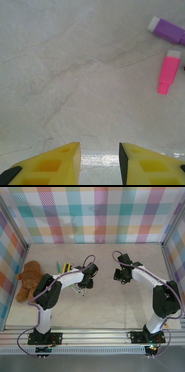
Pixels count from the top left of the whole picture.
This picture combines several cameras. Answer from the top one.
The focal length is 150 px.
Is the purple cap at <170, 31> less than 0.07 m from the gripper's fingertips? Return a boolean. False
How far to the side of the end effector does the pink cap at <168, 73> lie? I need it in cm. 6.3 cm right, approximately.
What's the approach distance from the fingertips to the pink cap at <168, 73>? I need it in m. Around 0.064 m to go.
